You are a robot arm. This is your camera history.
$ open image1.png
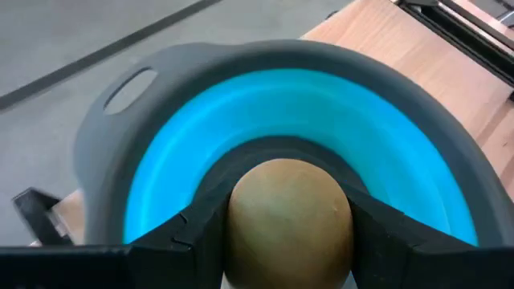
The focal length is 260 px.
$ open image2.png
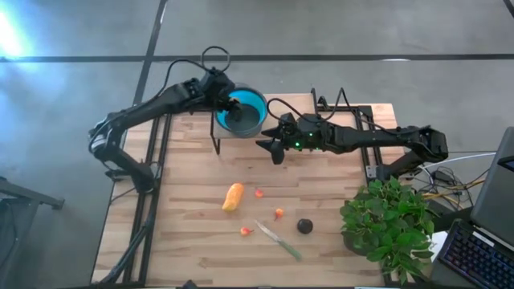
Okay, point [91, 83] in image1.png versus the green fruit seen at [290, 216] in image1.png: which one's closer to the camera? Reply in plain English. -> Weighing point [91, 83] in image1.png against the green fruit seen at [290, 216] in image1.png for camera distance, the nearer is the green fruit seen at [290, 216] in image1.png.
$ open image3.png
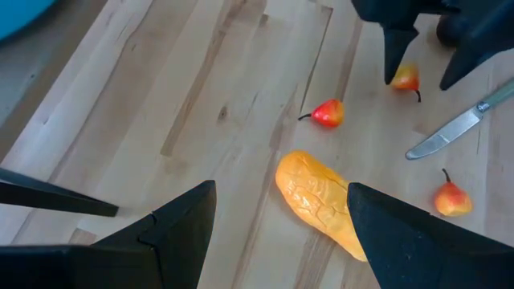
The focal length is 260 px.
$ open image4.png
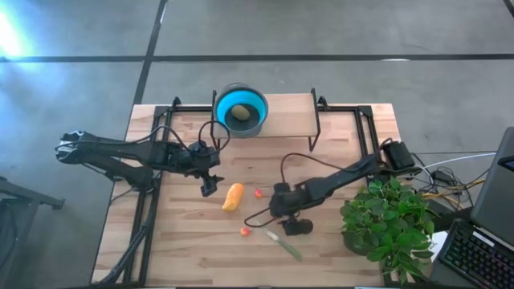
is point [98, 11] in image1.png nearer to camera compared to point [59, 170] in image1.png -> no
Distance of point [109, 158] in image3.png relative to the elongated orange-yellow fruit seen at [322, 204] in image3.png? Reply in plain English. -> The distance from the elongated orange-yellow fruit seen at [322, 204] in image3.png to point [109, 158] in image3.png is 22.3 cm.
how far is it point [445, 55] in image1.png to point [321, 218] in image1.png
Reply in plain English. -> Point [321, 218] in image1.png lies at a distance from point [445, 55] in image1.png of about 30.7 cm.
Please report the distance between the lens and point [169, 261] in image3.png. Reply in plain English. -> The depth of point [169, 261] in image3.png is 6.5 cm.
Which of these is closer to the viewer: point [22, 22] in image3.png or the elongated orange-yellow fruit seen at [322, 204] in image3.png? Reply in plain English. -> The nearer to the camera, of point [22, 22] in image3.png and the elongated orange-yellow fruit seen at [322, 204] in image3.png, is point [22, 22] in image3.png.
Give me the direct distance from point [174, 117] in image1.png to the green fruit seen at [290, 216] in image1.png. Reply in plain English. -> The actual distance between point [174, 117] in image1.png and the green fruit seen at [290, 216] in image1.png is close to 9.8 cm.
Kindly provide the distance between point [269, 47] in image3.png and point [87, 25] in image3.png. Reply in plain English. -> The actual distance between point [269, 47] in image3.png and point [87, 25] in image3.png is close to 21.1 cm.
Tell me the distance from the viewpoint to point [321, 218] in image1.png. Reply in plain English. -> The photo places point [321, 218] in image1.png at a depth of 7.7 cm.
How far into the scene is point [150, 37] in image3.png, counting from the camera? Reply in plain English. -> Point [150, 37] in image3.png appears at a camera distance of 32.2 cm.
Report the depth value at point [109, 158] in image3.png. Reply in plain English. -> The depth of point [109, 158] in image3.png is 27.5 cm.
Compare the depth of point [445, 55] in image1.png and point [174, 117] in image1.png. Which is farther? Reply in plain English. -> Of point [445, 55] in image1.png and point [174, 117] in image1.png, the one with the larger depth is point [445, 55] in image1.png.
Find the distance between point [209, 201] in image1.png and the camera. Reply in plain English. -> The range from the camera to point [209, 201] in image1.png is 8.4 cm.
